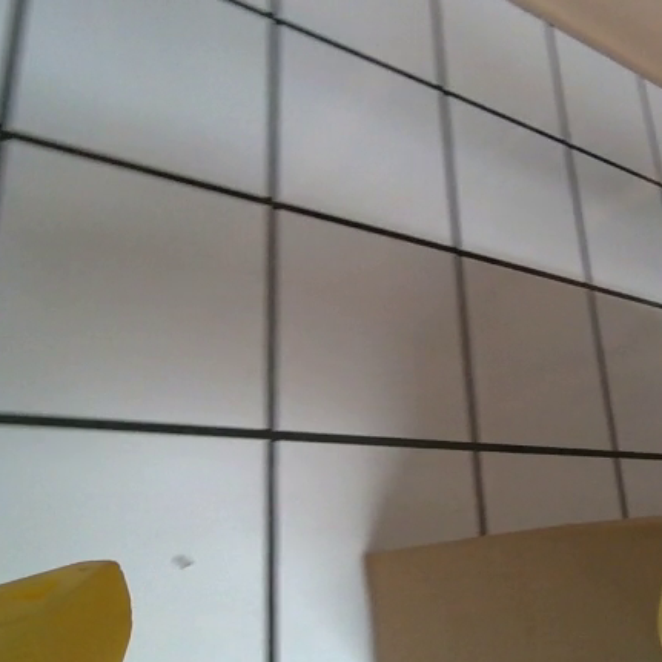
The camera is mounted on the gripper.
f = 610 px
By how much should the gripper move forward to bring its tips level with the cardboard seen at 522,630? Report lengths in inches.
2
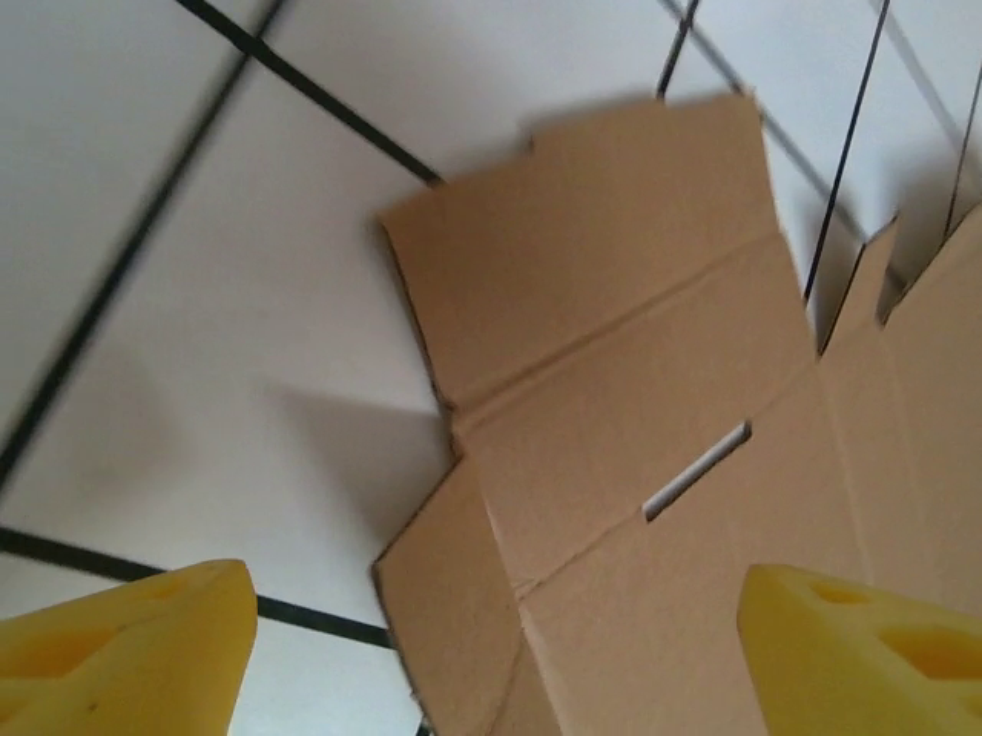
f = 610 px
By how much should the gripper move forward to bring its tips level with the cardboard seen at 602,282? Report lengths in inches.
4
